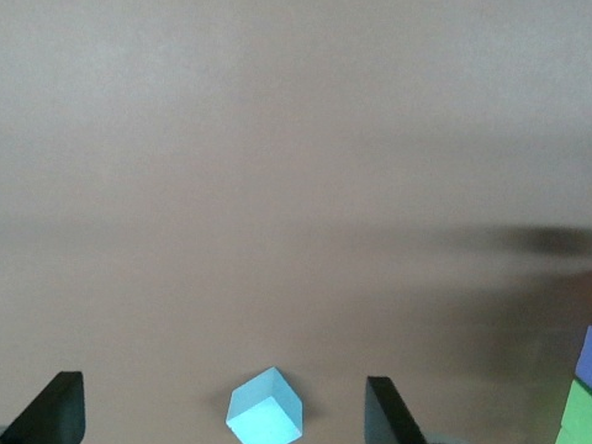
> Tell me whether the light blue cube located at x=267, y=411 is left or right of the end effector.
right
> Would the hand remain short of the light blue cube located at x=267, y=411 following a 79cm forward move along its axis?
No.
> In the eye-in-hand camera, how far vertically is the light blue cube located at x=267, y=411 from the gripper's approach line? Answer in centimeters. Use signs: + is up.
-17.1
